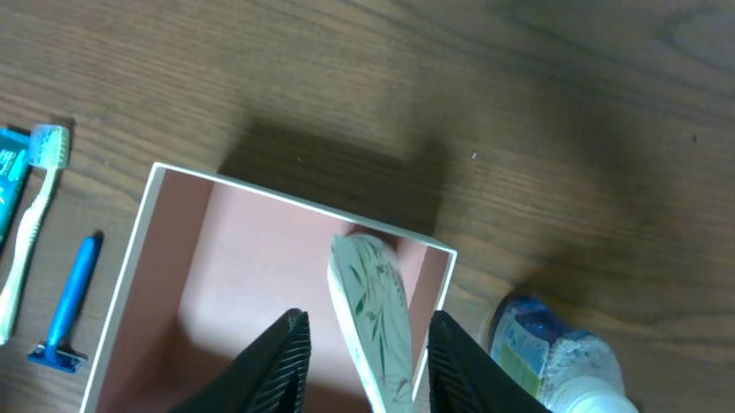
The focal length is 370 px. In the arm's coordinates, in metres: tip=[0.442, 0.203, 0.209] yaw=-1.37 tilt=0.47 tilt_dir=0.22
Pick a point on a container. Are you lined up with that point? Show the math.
Container: at (559, 361)
Where the gripper would land: (367, 256)
Gap right in the image ~ 0.111 m
Gap up in the image ~ -0.050 m
Image right, in the arm's axes = (cos(yaw), sin(yaw)) = (cos(-1.37), sin(-1.37)) = (0.199, -0.980)
Image up, in the arm's axes = (-sin(yaw), cos(yaw)) = (0.980, 0.199)
Move = gap right * image right + gap up * image up = 0.111 * (0.199, -0.980) + (-0.050) * (0.980, 0.199) = (-0.027, -0.119) m
New position = tip + move = (0.442, 0.203) + (-0.027, -0.119) = (0.415, 0.084) m
Distance to move = sqrt((-0.027)**2 + (-0.119)**2) = 0.122 m
Lined up (within 0.02 m)? 0.122 >= 0.02, so no
